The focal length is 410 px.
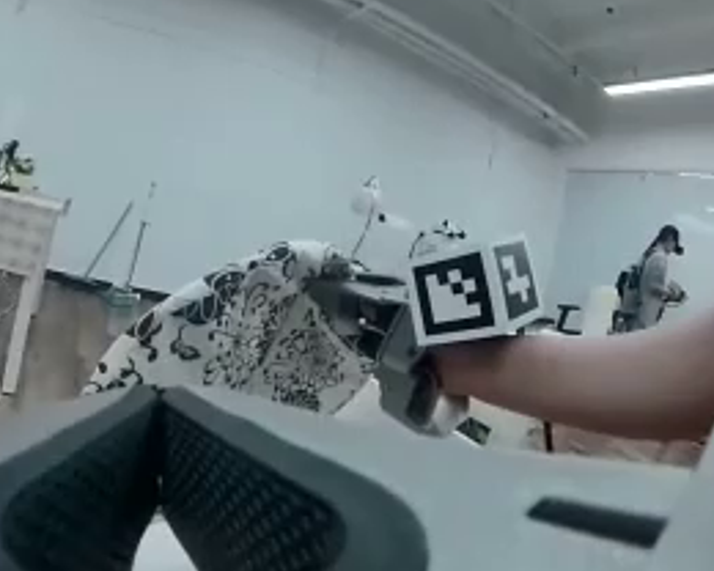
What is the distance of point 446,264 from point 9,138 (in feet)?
10.509

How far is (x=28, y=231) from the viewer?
1.074 metres

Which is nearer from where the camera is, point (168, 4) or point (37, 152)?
point (37, 152)

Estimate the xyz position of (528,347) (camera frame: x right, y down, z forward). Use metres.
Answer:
(0.129, 0.047, 0.342)

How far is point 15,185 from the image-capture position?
1197mm

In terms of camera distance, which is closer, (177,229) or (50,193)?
(50,193)

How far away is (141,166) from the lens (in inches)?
109.90

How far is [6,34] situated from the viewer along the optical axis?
1864 millimetres

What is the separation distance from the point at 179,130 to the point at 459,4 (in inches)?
133.51

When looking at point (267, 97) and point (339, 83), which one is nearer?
point (267, 97)

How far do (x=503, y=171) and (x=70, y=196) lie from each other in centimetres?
486.7

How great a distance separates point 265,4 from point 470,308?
373.9 centimetres

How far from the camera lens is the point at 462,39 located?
4.314 metres

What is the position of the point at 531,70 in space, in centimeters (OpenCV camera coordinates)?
(233.6, -245.9, 506.6)

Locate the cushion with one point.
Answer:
(245,333)

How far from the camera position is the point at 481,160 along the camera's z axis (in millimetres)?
5041

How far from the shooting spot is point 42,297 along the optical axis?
2213mm

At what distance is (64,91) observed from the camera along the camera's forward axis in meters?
2.270
